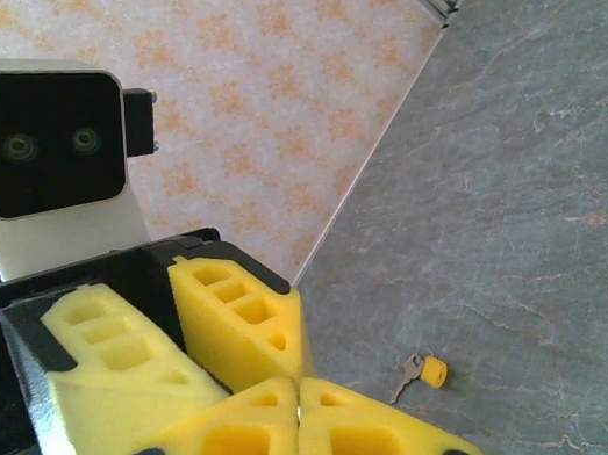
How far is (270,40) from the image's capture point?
69.3 cm

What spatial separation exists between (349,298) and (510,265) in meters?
0.221

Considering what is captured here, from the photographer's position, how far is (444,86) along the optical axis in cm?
61.2

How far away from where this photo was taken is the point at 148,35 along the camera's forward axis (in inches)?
25.07

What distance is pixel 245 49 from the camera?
68.5 centimetres

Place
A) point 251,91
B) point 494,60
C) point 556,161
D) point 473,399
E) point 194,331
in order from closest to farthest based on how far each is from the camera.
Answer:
1. point 194,331
2. point 473,399
3. point 556,161
4. point 494,60
5. point 251,91

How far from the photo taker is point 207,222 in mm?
728

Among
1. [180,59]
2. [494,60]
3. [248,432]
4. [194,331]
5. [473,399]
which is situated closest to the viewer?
[248,432]

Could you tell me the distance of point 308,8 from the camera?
2.297ft

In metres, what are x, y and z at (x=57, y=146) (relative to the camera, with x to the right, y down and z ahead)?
(-0.076, -0.025, 0.139)

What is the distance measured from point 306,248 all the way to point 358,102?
0.265m

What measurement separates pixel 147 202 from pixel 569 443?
1.968ft

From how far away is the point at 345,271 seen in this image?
59.8 cm

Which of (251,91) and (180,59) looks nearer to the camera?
(180,59)

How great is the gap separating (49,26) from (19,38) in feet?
0.136

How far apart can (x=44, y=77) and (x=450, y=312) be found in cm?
37.6

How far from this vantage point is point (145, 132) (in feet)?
0.521

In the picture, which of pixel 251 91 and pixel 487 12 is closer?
pixel 487 12

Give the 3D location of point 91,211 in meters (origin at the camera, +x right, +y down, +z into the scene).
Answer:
(-0.072, -0.005, 0.152)

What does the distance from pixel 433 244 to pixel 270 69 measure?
0.393m

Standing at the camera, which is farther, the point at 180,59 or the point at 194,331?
the point at 180,59

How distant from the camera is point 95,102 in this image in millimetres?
141

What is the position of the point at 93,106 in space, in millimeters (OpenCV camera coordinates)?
(-66, -38, 141)
